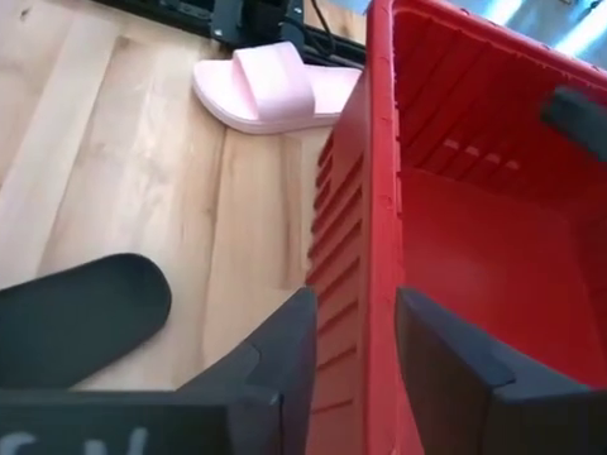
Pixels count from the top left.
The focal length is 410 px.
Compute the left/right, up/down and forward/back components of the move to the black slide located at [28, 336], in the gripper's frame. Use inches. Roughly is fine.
9 in left / 5 in down / 6 in forward
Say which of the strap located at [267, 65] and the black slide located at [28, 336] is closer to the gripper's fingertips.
The black slide
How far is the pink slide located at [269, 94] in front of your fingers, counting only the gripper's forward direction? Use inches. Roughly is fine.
Approximately 15 in
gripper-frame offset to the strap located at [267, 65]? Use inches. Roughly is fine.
3 in left / 3 in up / 16 in forward
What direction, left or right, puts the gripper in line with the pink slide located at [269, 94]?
Left
